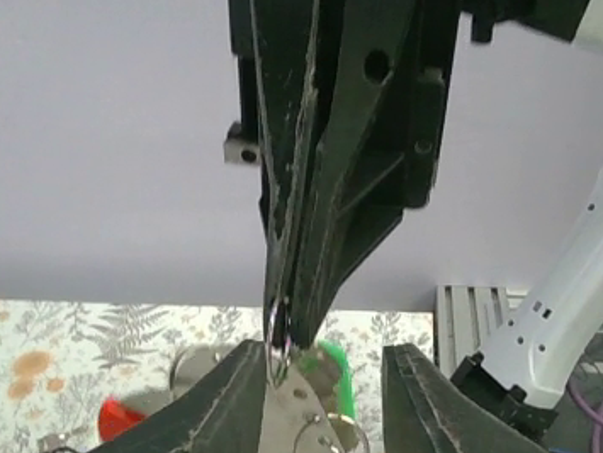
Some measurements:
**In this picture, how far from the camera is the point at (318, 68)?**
~195 mm.

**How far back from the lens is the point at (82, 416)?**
~715 mm.

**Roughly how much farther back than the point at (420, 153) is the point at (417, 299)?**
~665 mm.

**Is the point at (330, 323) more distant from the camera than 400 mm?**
Yep.

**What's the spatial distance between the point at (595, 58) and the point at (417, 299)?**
~374 mm.

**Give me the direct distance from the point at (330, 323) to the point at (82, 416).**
~307 mm.

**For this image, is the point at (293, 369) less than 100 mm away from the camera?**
Nope.

